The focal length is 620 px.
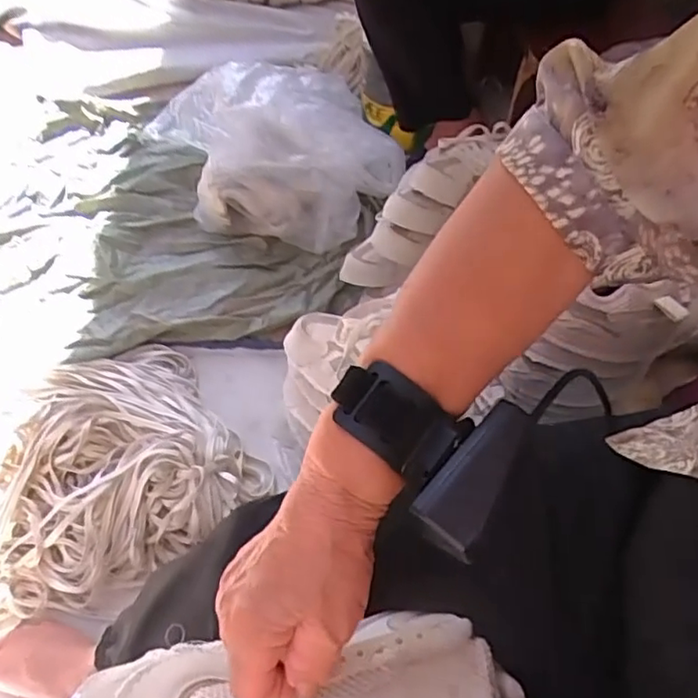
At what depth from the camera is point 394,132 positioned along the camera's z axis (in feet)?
3.905

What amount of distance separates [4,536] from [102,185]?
743 mm

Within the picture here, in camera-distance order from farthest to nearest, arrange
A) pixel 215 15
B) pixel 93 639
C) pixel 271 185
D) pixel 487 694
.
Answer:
pixel 215 15 > pixel 271 185 > pixel 93 639 > pixel 487 694

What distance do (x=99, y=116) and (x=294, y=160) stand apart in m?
0.625

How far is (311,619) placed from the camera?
0.873 ft

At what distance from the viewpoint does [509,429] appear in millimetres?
285

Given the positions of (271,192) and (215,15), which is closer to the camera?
(271,192)

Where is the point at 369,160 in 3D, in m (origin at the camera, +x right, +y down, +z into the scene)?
(0.037, -0.341, 1.117)

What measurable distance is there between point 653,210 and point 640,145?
2.6cm

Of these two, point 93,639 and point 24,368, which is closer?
point 93,639

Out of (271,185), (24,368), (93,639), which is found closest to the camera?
(93,639)

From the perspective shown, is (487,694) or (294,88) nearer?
(487,694)

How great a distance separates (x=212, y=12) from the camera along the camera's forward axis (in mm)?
1902

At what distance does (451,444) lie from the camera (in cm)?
28.4

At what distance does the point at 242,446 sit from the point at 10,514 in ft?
0.944

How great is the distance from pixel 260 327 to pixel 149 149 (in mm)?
526

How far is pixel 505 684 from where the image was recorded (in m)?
0.340

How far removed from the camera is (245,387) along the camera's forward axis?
2.914 feet

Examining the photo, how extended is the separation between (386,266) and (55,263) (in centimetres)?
60.6

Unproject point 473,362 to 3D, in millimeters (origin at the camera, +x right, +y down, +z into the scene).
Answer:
(58, 6, 290)

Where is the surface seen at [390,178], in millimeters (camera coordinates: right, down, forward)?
(77, -322, 1166)

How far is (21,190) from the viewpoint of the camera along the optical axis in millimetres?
1236

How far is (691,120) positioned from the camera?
0.230 metres
